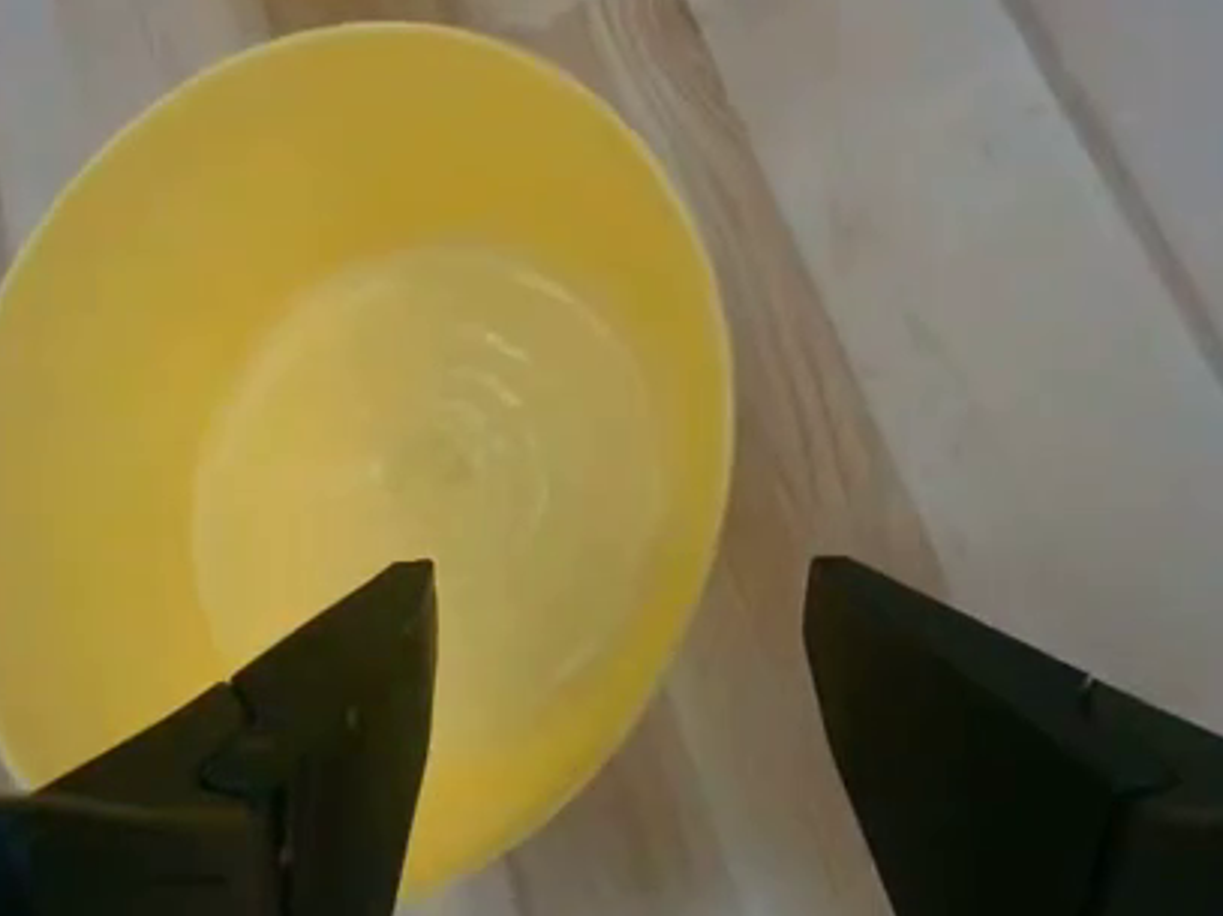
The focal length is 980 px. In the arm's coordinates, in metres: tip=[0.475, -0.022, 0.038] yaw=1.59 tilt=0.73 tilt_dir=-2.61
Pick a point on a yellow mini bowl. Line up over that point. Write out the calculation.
Yellow mini bowl: pixel (350, 352)
Spot straight below the gripper: (724, 633)
Error right in the picture ≈ -0.063 m
Error up in the picture ≈ 0.051 m
Picture right, in the arm's axes = (cos(yaw), sin(yaw)) = (cos(1.59), sin(1.59)) = (-0.019, 1.000)
Picture up, in the arm's axes = (-sin(yaw), cos(yaw)) = (-1.000, -0.019)
Move = error right * picture right + error up * picture up = -0.063 * (-0.019, 1.000) + 0.051 * (-1.000, -0.019) = (-0.050, -0.064) m
New position = tip + move = (0.475, -0.022) + (-0.050, -0.064) = (0.425, -0.086) m
Length of the move = sqrt((-0.050)^2 + (-0.064)^2) = 0.081 m
Already lined up (within 0.02 m)? 0.081 >= 0.02, so no
